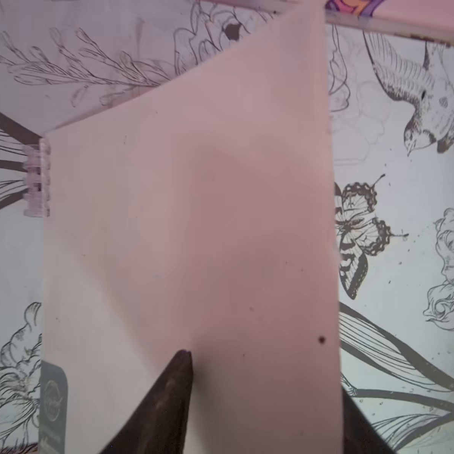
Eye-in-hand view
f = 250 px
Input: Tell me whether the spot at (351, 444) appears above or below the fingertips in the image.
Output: The spot at (351, 444) appears below the fingertips in the image.
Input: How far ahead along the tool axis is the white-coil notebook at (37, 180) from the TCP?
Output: The white-coil notebook at (37, 180): 10.2 centimeters.
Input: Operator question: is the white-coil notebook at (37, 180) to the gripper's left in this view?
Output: yes
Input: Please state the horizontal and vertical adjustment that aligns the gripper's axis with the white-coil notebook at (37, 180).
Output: Move 14.2 centimeters to the left and 3.5 centimeters up.
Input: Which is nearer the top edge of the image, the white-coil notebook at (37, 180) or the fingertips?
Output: The white-coil notebook at (37, 180) is closer to the top edge than the fingertips.
